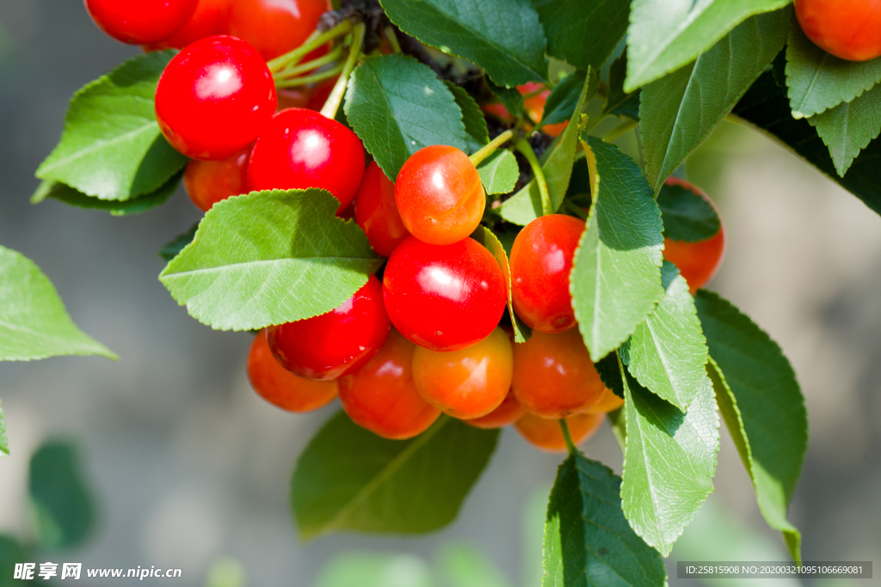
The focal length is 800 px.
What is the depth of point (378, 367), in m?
0.135
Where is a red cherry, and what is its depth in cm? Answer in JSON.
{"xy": [443, 293], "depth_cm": 11.2}
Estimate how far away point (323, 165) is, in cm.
11.9
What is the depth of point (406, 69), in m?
0.132
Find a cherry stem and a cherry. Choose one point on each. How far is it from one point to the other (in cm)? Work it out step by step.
Cherry stem: pixel (344, 72), depth ~ 13.5 cm
Cherry: pixel (334, 336), depth ~ 12.3 cm
Gap in the image plane ~ 4.4 cm
Depth gap = 13.5 - 12.3 = 1.2 cm
Distance = sqrt(gap in the image plane**2 + depth gap**2) = sqrt(4.4**2 + 1.2**2) = 4.6 cm
